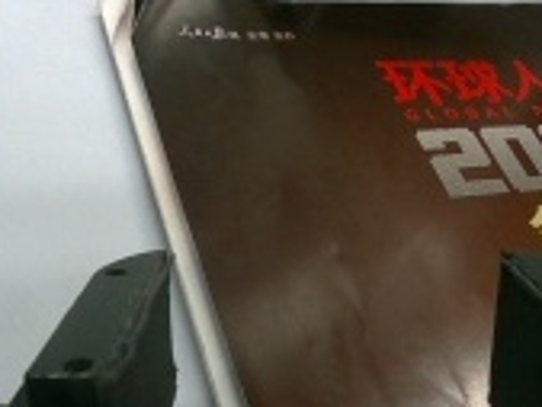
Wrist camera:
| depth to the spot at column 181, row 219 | 14.4 centimeters |
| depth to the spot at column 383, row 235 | 15.4 centimeters |
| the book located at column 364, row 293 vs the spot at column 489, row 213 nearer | The book located at column 364, row 293 |
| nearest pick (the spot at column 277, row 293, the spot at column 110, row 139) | The spot at column 277, row 293 |
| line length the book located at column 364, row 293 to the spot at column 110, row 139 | 6.7 centimeters |
